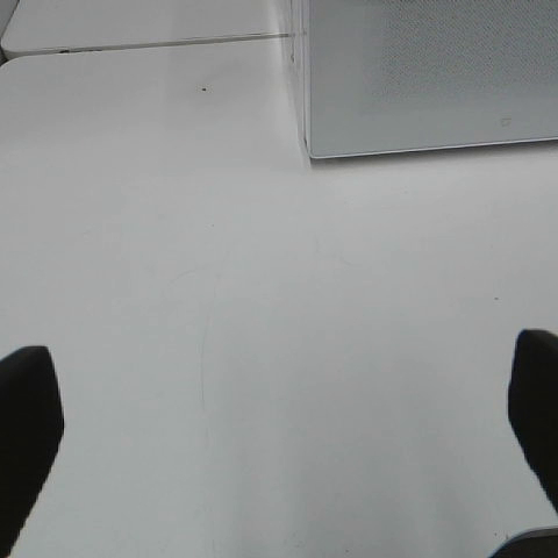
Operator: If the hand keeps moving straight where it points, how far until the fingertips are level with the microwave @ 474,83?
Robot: Approximately 39.2 centimetres.
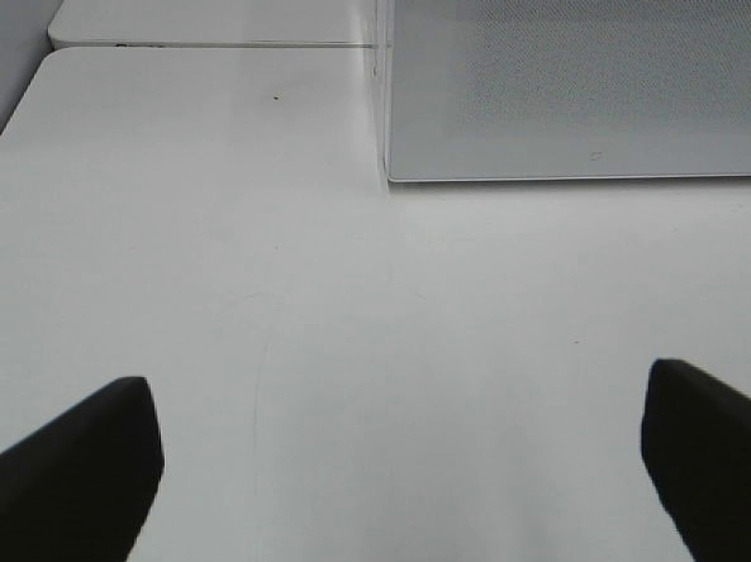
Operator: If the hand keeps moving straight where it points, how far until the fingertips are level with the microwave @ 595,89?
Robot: Approximately 40.5 centimetres.
